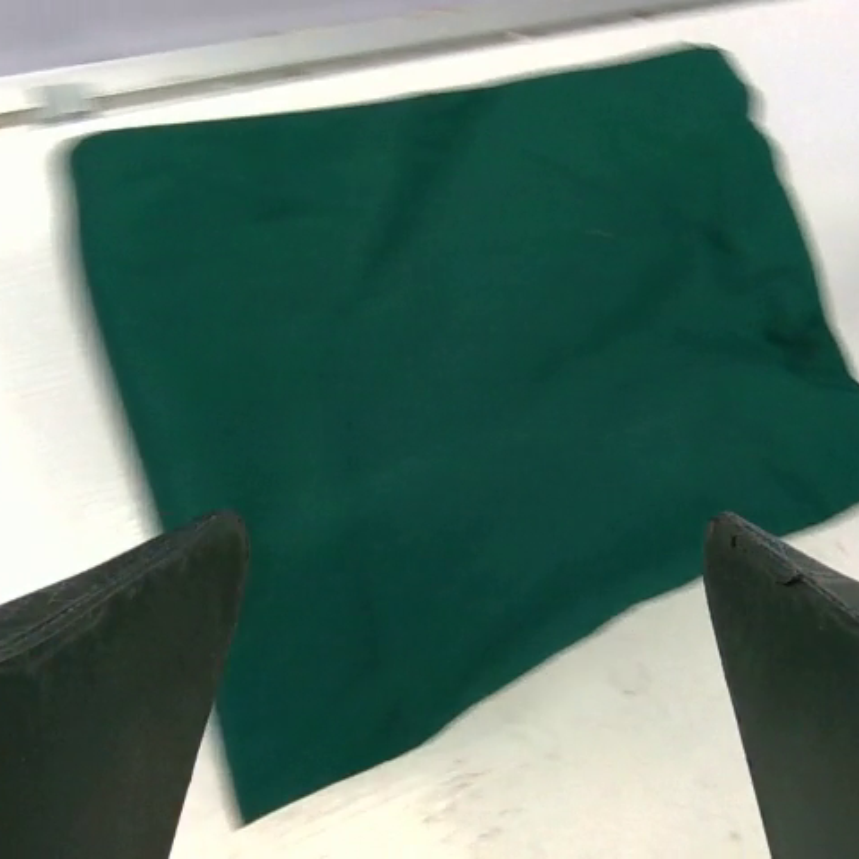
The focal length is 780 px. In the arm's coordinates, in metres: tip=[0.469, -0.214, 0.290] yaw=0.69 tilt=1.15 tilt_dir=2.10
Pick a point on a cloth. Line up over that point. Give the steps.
Cloth: pixel (473, 353)
Going straight down, the gripper lands at: (334, 582)
Error right in the picture ≈ 0.063 m
Error up in the picture ≈ 0.116 m
Picture right, in the arm's axes = (cos(yaw), sin(yaw)) = (cos(0.69), sin(0.69)) = (0.771, 0.637)
Picture up, in the arm's axes = (-sin(yaw), cos(yaw)) = (-0.637, 0.771)
Move = error right × picture right + error up × picture up = 0.063 × (0.771, 0.637) + 0.116 × (-0.637, 0.771) = (-0.025, 0.130) m
Goal = tip + move = (0.469, -0.214) + (-0.025, 0.130) = (0.444, -0.084) m
Distance to move = √((-0.025)² + 0.130²) = 0.132 m
Lined up already (within 0.02 m)? 0.132 ≥ 0.02, so no
